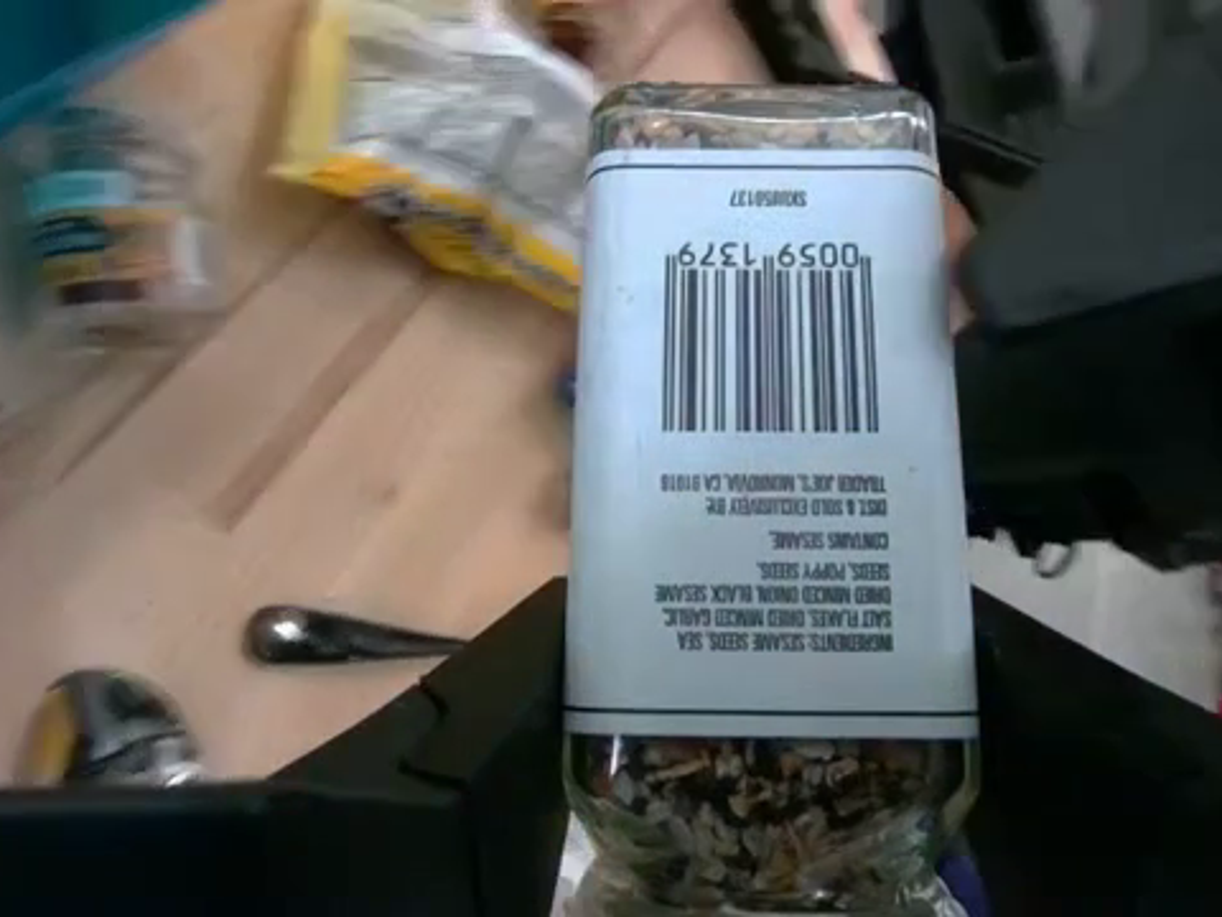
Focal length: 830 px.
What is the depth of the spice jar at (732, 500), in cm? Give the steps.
Real size ≈ 3.9 cm
Endpoints: (574, 500), (961, 500)
Size in pixels = 961 - 574 = 387 px
Distance = focal length × real size / size in pixels = 830 × 3.9 / 387 = 8.4 cm
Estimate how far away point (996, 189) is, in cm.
54.7
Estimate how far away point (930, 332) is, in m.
0.088
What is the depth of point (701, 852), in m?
0.077
